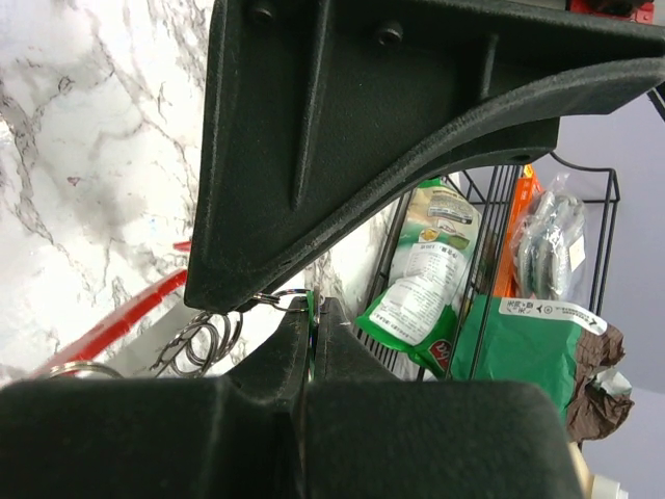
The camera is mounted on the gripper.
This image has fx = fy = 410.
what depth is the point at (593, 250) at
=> Close to 50 cm.
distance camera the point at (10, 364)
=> Roughly 28 cm.
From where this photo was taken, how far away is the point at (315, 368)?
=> Maybe 9 cm.
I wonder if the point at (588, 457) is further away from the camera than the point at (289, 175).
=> yes
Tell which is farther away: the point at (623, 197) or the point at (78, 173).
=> Farther: the point at (623, 197)
